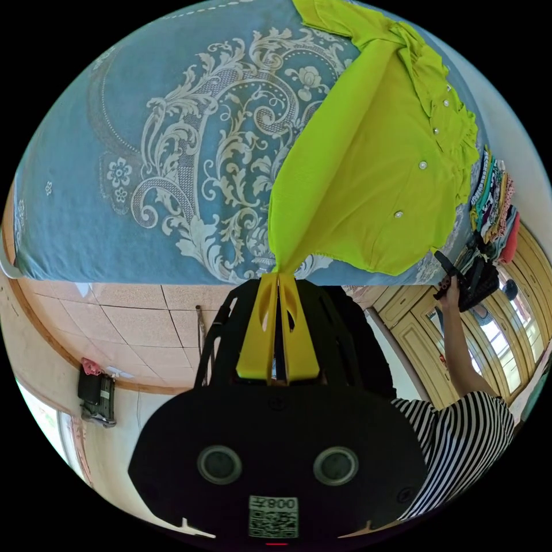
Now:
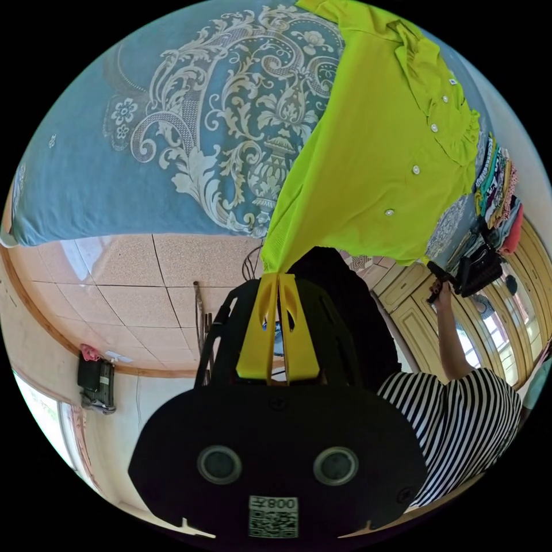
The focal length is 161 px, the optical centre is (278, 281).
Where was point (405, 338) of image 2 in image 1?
[405, 352]
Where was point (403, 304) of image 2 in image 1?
[403, 319]
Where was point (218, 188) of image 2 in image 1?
[220, 252]
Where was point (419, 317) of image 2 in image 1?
[419, 332]
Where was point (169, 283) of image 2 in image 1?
[172, 306]
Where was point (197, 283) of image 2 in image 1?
[199, 307]
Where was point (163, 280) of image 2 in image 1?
[166, 304]
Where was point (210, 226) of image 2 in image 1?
[214, 281]
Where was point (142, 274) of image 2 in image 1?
[145, 297]
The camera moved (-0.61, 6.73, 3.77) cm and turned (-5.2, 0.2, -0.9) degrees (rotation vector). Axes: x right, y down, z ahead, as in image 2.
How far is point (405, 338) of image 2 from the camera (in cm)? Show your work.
In image 1: (405, 352)
Lens distortion: too large to triangulate
Depth by eye ≈ 160.2 cm
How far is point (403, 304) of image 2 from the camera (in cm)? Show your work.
In image 1: (403, 319)
Lens distortion: too large to triangulate
Depth by eye ≈ 164.3 cm
